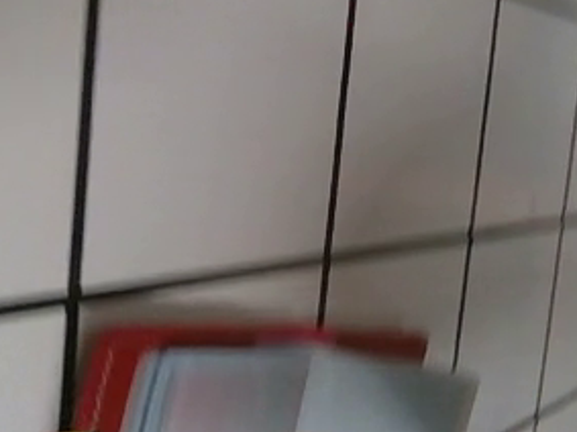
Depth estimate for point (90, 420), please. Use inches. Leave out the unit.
7.3

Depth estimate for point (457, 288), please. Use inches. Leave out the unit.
13.3

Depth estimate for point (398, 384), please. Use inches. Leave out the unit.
10.9

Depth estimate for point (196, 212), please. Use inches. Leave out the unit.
8.2

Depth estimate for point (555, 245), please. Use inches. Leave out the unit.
16.4

